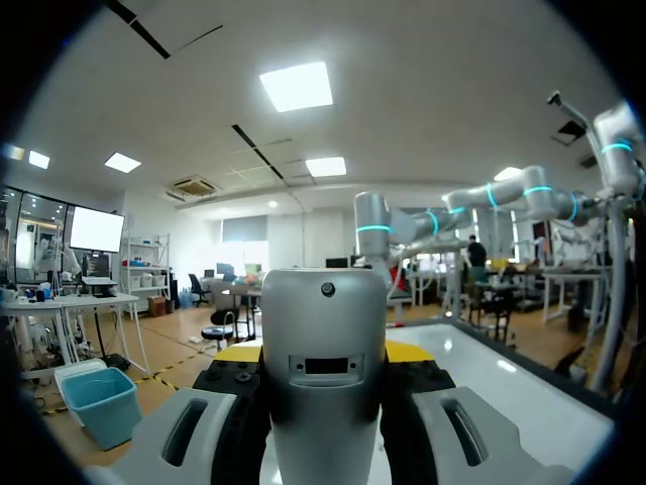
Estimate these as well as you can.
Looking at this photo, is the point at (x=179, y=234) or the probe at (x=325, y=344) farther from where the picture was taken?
the point at (x=179, y=234)
